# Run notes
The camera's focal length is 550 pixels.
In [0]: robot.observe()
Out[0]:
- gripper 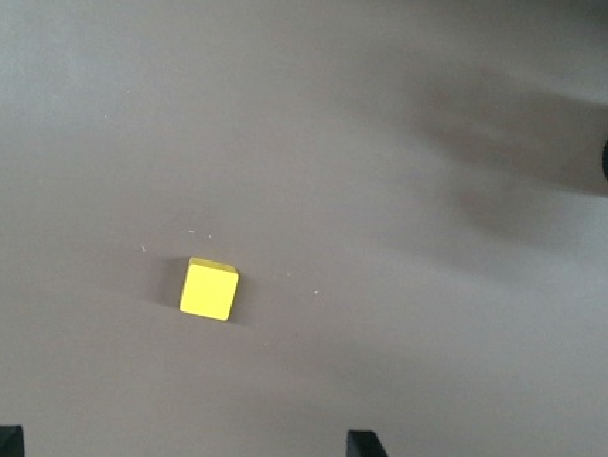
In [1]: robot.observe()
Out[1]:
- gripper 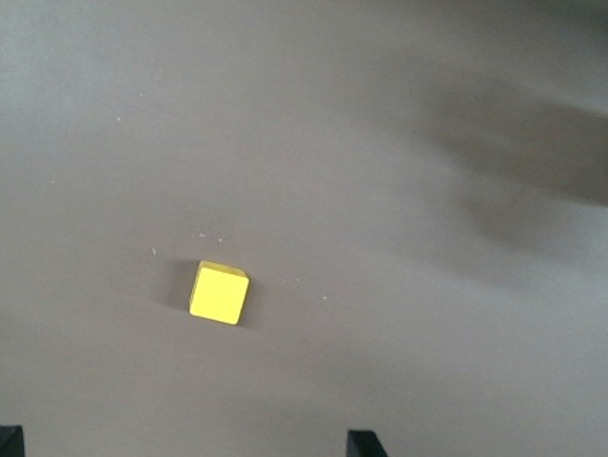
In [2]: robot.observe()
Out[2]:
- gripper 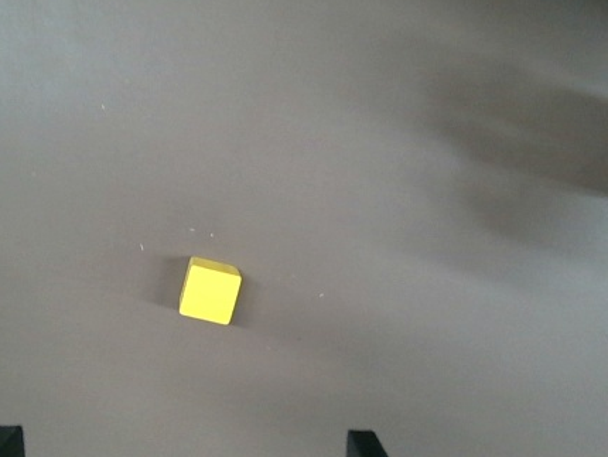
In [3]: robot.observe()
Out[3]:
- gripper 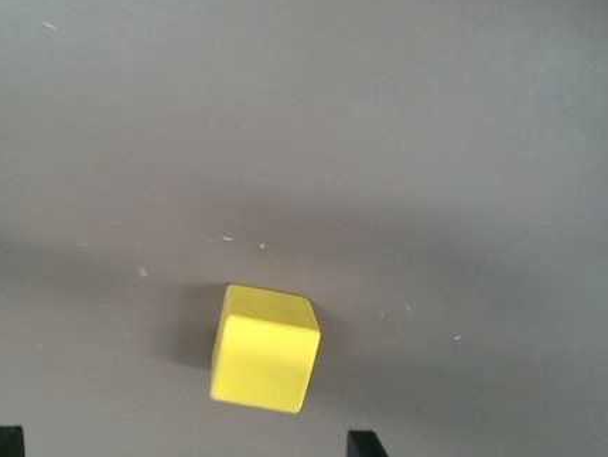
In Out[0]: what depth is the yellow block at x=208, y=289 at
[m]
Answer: Around 0.546 m.
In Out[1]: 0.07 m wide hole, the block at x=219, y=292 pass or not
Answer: yes
